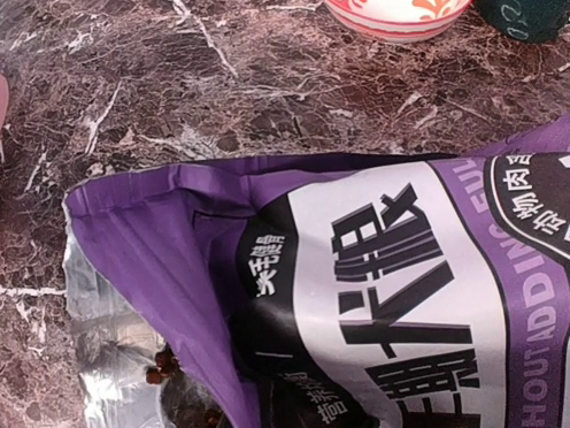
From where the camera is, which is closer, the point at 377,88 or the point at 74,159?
the point at 377,88

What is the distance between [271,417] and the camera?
2.99 inches

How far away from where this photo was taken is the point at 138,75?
11.95 inches

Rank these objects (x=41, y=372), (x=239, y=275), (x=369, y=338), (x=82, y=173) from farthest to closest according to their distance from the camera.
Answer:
1. (x=82, y=173)
2. (x=41, y=372)
3. (x=239, y=275)
4. (x=369, y=338)

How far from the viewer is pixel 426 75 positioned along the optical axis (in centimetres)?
25.9

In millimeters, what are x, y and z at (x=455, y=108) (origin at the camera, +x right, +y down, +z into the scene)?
(119, -71, 249)

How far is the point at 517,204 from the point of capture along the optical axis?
0.09 metres

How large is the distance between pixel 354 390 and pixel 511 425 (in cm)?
4.2

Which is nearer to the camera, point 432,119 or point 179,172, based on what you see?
point 179,172

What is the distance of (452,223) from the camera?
0.09m

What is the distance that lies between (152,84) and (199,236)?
23.0 centimetres

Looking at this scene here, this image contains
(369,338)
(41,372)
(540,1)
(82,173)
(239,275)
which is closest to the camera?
(369,338)

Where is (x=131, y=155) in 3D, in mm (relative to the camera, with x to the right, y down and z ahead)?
(-116, -44, 281)

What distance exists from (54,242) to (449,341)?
291mm

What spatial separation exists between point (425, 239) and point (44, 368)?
28.7 centimetres

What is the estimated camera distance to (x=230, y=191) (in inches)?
4.92

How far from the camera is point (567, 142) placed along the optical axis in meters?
0.13

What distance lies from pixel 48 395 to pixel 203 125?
0.776 feet

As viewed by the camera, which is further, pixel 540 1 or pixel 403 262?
pixel 540 1

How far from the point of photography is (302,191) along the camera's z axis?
121 mm

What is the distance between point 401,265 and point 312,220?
0.03 m

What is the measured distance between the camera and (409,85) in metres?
0.26

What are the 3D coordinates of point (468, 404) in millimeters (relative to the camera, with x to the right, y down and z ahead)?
(44, 45, 80)
